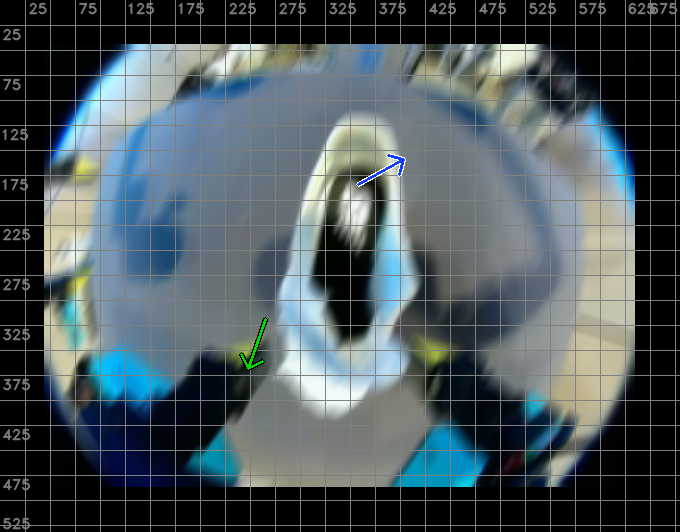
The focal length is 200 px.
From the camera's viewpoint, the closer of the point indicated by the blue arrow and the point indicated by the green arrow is the point indicated by the green arrow.
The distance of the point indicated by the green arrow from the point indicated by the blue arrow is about 0.269 metres.
